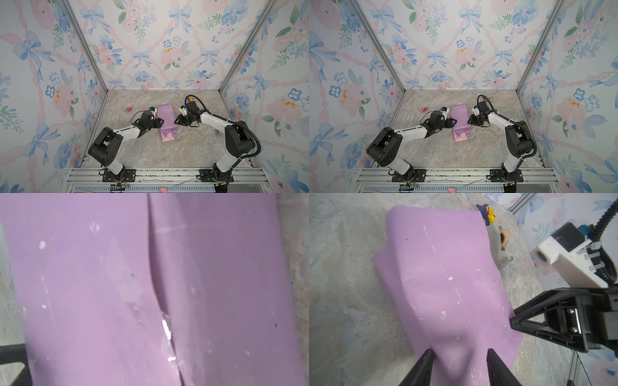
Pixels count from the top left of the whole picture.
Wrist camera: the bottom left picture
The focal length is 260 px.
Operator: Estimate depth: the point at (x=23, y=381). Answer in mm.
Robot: Somewhere near 183 millimeters.
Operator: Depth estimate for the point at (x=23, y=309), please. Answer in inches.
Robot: It's about 6.3 inches away.
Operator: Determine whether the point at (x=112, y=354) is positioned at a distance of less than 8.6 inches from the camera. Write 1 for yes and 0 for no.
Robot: 1
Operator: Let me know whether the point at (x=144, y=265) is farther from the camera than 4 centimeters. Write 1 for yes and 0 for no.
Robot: 1
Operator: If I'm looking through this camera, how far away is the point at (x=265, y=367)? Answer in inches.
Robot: The camera is 3.4 inches from the point at (x=265, y=367).
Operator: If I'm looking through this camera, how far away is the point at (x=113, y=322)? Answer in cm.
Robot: 9.9 centimeters, roughly.
